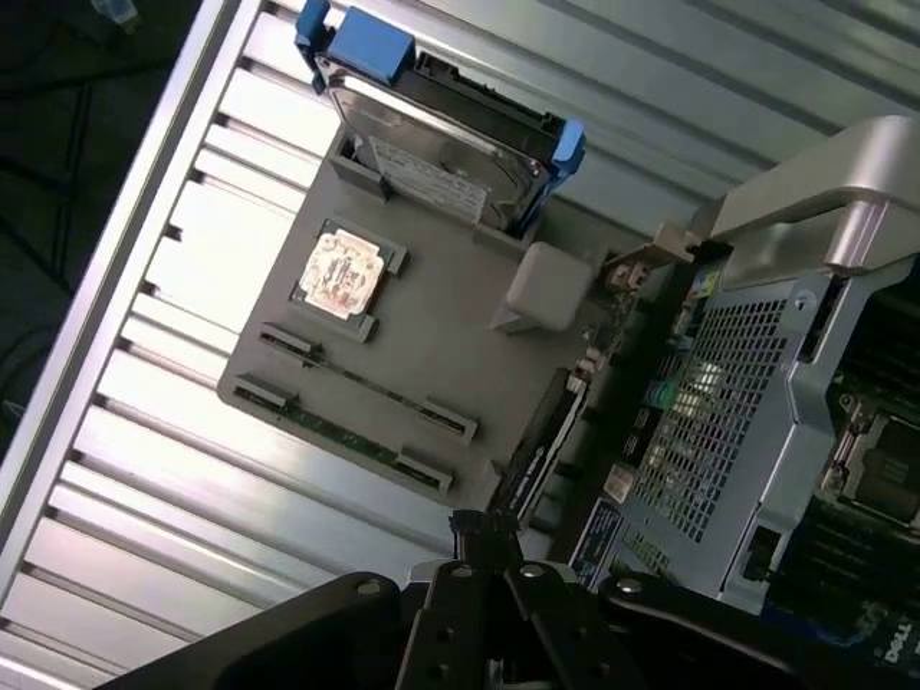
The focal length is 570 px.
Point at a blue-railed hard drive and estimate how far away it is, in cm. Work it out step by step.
Position in the image: (452, 144)
Endpoints: (309, 64), (553, 190)
Apparent size = sqrt((553 - 309)^2 + (190 - 64)^2) = 275 px
Physical size ≈ 11.2 cm
Distance from the camera = focal length * physical size / apparent size = 570 * 11.2 / 275 = 23.2 cm
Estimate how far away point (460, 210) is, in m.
0.316
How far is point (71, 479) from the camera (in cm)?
36.4
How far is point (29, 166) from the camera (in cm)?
113.5
